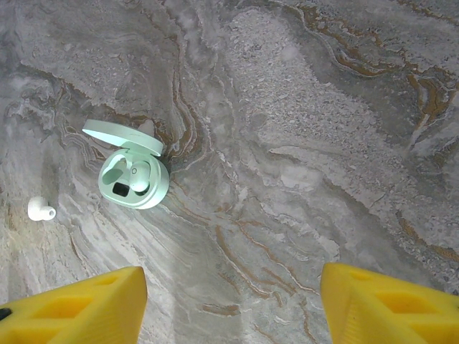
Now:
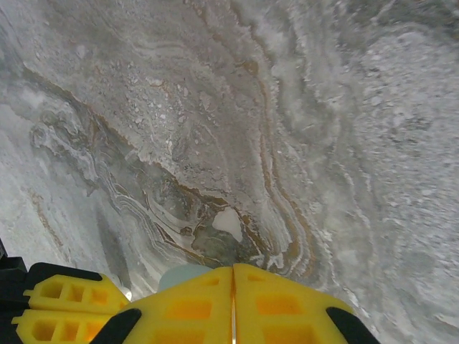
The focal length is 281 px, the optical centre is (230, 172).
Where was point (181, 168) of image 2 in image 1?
[120, 102]
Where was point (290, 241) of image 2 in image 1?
[185, 130]
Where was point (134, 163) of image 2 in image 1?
[87, 108]
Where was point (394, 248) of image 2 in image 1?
[245, 115]
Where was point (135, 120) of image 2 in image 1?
[95, 80]
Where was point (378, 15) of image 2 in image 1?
[237, 5]
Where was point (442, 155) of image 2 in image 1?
[267, 59]
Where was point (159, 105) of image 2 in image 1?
[114, 68]
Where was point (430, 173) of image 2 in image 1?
[262, 70]
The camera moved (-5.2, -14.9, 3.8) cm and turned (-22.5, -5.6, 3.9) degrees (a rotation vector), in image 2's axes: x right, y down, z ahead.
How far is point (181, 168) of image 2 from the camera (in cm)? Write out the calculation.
Same point in image 1: (120, 102)
Lens distortion: small
Corrected for the turn = (120, 102) rotated by (22.5, 5.6, -3.9) degrees = (124, -21)
Disparity in y = -21 - 168 = -189 px
Pixels from centre = -21 - 172 = -193 px
Depth = (focal length * move down - pixels from centre * move ahead) / disparity = (281 * (-14.9) - (-193) * 3.8) / (-189) = (-4186.9 - (-733.4)) / (-189) = -3453.5 / (-189) = 18.3 cm
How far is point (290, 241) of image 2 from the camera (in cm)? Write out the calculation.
Same point in image 1: (185, 130)
Lens distortion: small
Corrected for the turn = (185, 130) rotated by (22.5, 5.6, -3.9) degrees = (201, 7)
Disparity in y = 7 - 241 = -234 px
Pixels from centre = 7 - 172 = -165 px
Depth = (focal length * move down - pixels from centre * move ahead) / disparity = (281 * (-14.9) - (-165) * 3.8) / (-234) = (-4186.9 - (-627)) / (-234) = -3559.9 / (-234) = 15.2 cm
